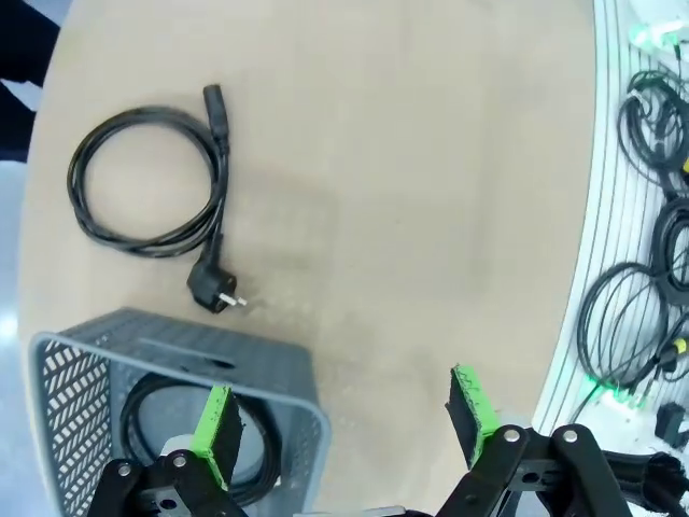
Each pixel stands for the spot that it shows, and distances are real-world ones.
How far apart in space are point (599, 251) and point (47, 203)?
2.477 ft

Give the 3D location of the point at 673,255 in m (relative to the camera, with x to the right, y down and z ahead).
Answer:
(0.602, -0.040, 0.546)

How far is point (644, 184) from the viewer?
53.9cm

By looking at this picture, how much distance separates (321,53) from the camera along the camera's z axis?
1.029 ft

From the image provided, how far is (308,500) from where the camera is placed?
9.57 inches

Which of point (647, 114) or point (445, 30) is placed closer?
point (445, 30)

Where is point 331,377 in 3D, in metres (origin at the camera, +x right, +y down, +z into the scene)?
(-0.019, 0.096, 0.365)

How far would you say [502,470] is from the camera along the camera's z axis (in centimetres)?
8.0

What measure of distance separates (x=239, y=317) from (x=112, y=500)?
276mm

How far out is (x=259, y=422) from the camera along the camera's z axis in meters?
0.345

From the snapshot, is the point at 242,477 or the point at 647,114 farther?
the point at 647,114

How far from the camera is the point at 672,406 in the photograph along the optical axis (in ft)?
2.097

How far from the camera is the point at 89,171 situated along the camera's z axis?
307mm

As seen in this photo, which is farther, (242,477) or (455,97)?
(242,477)

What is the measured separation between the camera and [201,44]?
0.981 ft

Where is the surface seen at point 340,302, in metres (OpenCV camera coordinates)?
(-0.009, 0.023, 0.354)

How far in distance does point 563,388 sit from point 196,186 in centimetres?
62.9

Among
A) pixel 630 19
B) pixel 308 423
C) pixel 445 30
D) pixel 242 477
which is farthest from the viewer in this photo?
pixel 630 19

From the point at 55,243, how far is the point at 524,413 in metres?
0.541

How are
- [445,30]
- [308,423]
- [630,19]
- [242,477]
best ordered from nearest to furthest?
1. [308,423]
2. [445,30]
3. [242,477]
4. [630,19]

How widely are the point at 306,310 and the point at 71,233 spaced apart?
0.249 m

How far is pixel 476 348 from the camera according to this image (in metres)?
0.378

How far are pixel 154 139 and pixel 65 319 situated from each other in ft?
0.674
